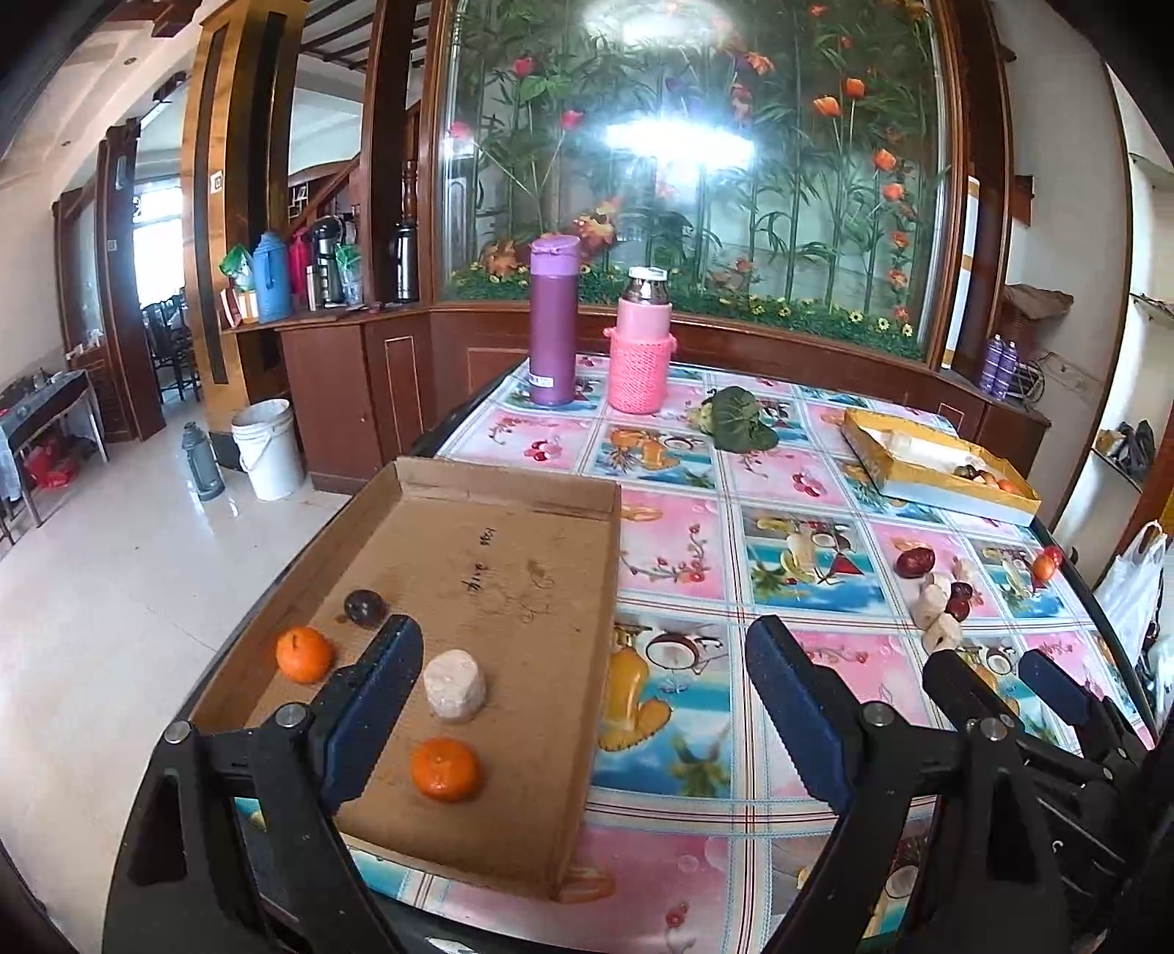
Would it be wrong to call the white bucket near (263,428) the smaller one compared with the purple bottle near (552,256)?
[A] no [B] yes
B
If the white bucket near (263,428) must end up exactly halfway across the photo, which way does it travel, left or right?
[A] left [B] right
B
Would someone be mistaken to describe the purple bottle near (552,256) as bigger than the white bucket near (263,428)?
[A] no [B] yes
B
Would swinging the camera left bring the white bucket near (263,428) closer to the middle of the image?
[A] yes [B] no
A
